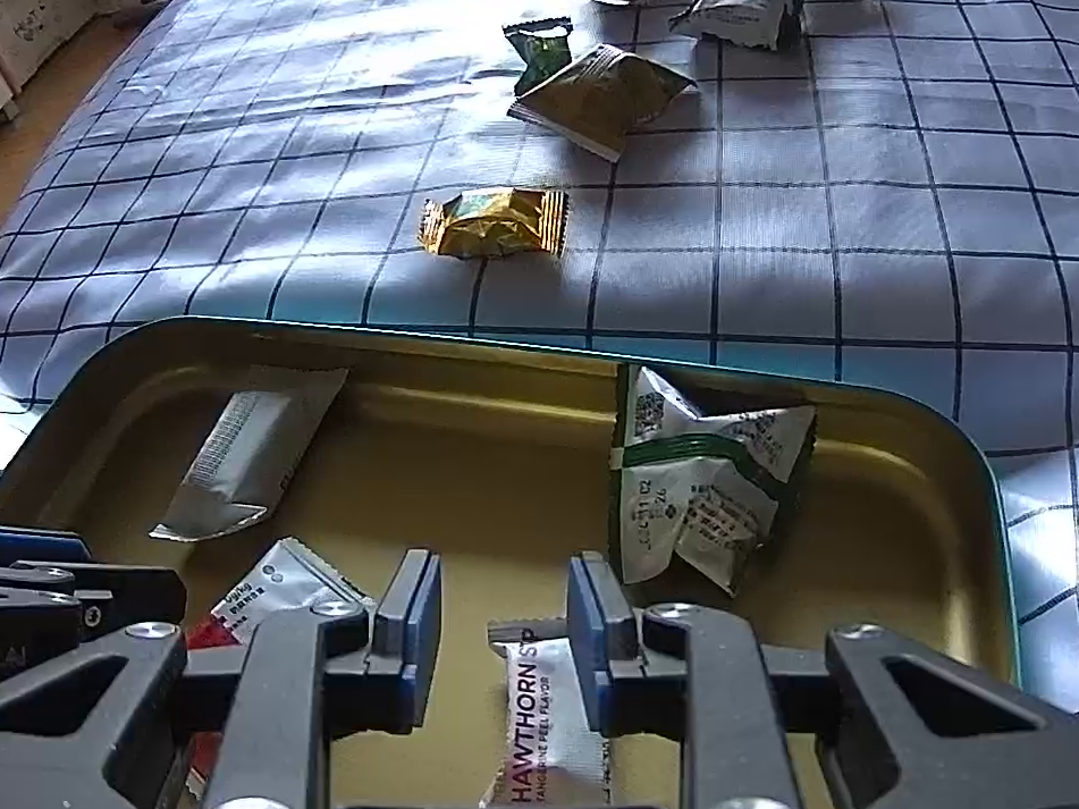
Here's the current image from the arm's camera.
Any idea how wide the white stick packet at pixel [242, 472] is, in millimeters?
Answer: Roughly 31 mm
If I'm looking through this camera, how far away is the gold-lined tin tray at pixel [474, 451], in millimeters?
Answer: Roughly 276 mm
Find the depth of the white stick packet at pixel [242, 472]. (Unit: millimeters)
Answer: Roughly 261 mm
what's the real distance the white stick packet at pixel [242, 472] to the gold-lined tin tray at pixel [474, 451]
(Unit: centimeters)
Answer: Roughly 7.6 cm
